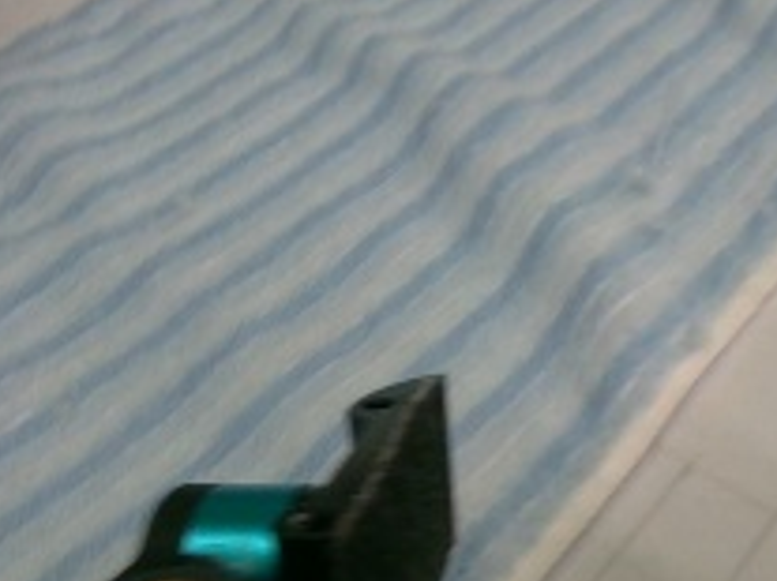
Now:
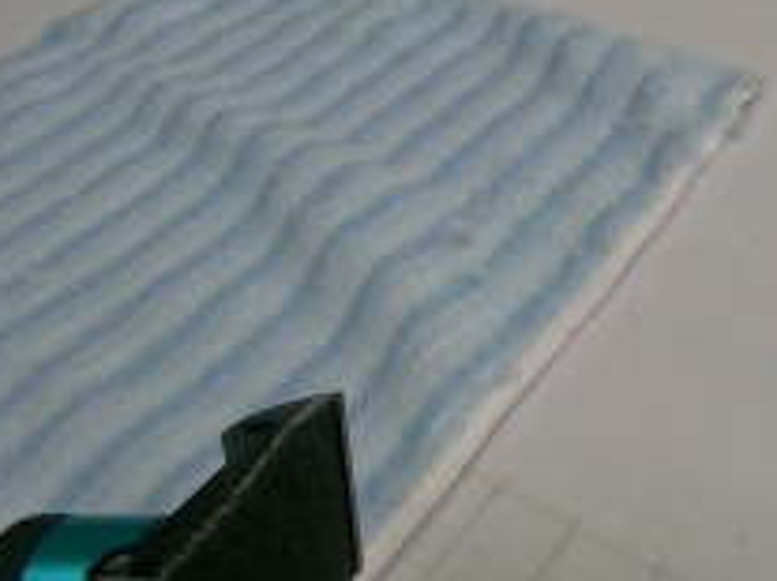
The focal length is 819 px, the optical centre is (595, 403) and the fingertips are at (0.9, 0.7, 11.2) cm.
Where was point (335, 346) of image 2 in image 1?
[506, 297]
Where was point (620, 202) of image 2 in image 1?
out of view
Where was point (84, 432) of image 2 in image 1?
[243, 373]
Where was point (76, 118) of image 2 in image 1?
[222, 37]
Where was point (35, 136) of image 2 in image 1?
[180, 55]
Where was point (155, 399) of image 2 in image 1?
[316, 341]
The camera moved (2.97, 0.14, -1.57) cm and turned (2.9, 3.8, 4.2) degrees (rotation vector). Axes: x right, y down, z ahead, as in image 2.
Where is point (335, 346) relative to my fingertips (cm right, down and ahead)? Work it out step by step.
Same point in image 1: (506, 297)
Lens distortion: small
With the camera's turn undone = (506, 297) rotated by (-2.9, -3.8, -4.2) degrees = (445, 347)
Shift in x = 445 - 335 = 110 px
Pixels from centre = 445 - 595 = -150 px
Depth = (focal length × move right - pixels from centre × move ahead) / shift = (819 × 2.97 - (-150) × (-1.57)) / 110 = (2432.43 - 235.5) / 110 = 2196.93 / 110 = 20.0 cm
Right of the camera = (x - centre x) × depth / focal length = (335 - 595) × 20.0 / 819 = -6.3 cm
Down from the camera = (y - centre y) × depth / focal length = (346 - 403) × 20.0 / 819 = -1.4 cm
Offset = (right, down, depth) - fingertips = (-6.3, -1.4, 20.0) - (0.9, 0.7, 11.2) = (-7.2, -2.1, 8.8) cm
Is that point where the fingertips would close? no
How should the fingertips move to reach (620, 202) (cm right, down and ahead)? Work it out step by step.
Same point in image 1: out of view, so can't triangulate
Depth ≈ 23.5 cm
Right of the camera = (x - centre x) × depth / focal length = (620 - 595) × 23.5 / 819 = 0.7 cm
Down from the camera = (y - centre y) × depth / focal length = (202 - 403) × 23.5 / 819 = -5.8 cm
Offset = (right, down, depth) - fingertips = (0.7, -5.8, 23.5) - (0.9, 0.7, 11.2) = (-0.2, -6.5, 12.3) cm
Is that point where the fingertips would close? no
